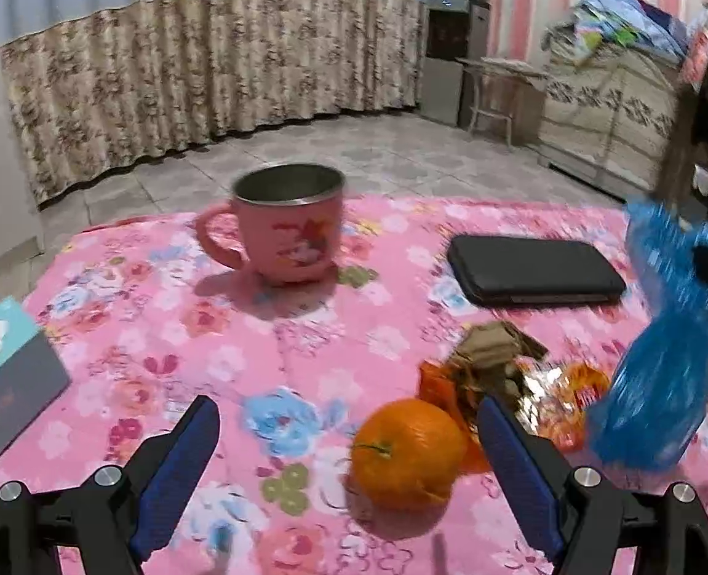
> Distance between the spot at pixel (x=641, y=166) and the spot at pixel (x=307, y=128) please
Measure in m.
2.03
> the spot at pixel (x=307, y=128) vs the spot at pixel (x=641, y=166), which is further away
spot at pixel (x=307, y=128)
> What's the camera's distance to the spot at pixel (x=98, y=435) in m?
0.16
> Any idea how far the spot at pixel (x=548, y=509) is from the spot at pixel (x=529, y=129) in m?
2.75
> Can you tell me which is farther away, the spot at pixel (x=529, y=129) or the spot at pixel (x=67, y=248)?
spot at pixel (x=529, y=129)
> By what amount is the spot at pixel (x=432, y=67) deeper than the spot at pixel (x=548, y=509) in m?
2.39
